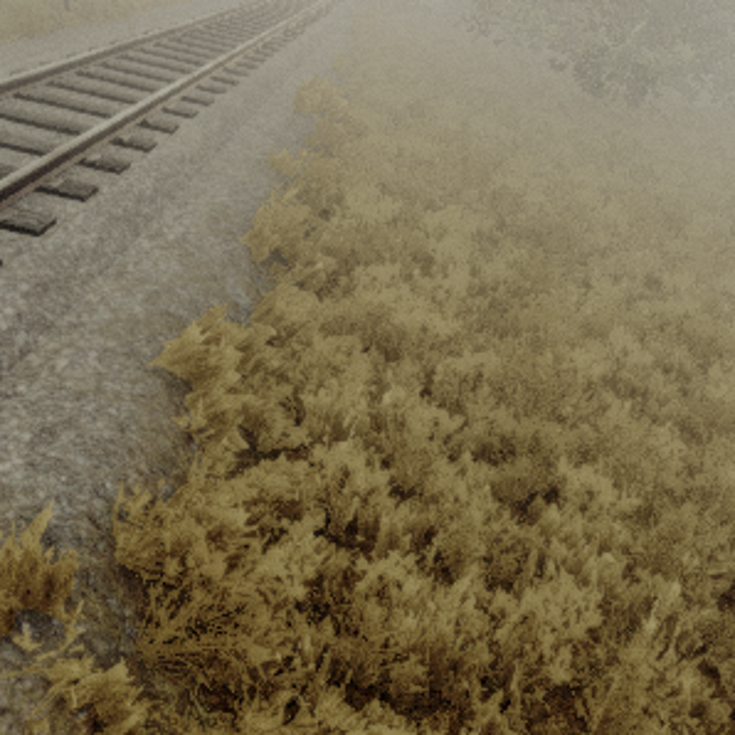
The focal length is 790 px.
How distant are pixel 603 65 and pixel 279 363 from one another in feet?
57.9

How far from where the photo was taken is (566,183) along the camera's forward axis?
13.3 metres

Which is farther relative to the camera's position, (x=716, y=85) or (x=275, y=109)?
(x=716, y=85)

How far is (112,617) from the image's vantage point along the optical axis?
12.3 ft

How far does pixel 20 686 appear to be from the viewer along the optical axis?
3.20 meters

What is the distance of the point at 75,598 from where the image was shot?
3653 millimetres

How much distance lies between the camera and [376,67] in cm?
2020

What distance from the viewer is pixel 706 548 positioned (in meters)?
5.11

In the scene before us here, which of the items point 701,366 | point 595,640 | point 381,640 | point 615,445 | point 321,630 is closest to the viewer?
point 381,640

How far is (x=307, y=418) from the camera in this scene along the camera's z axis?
18.3 feet

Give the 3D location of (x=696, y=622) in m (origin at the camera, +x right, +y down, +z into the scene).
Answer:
(2.00, 1.54, 4.89)

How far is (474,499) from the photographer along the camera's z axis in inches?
190

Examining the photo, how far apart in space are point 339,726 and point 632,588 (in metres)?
2.28

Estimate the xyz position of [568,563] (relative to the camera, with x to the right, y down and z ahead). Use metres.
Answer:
(1.27, 1.22, 5.05)

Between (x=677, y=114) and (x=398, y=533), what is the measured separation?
77.5ft

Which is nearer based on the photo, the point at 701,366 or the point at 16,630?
the point at 16,630

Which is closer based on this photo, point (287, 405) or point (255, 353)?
point (287, 405)

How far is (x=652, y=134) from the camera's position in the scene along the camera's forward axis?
67.8 feet

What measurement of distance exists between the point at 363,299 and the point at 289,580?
3.22 meters

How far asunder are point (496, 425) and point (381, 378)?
4.69ft

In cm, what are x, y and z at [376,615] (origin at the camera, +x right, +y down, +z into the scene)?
(4, 118, 386)

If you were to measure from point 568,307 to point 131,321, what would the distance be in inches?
199

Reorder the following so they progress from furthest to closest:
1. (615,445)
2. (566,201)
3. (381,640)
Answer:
1. (566,201)
2. (615,445)
3. (381,640)
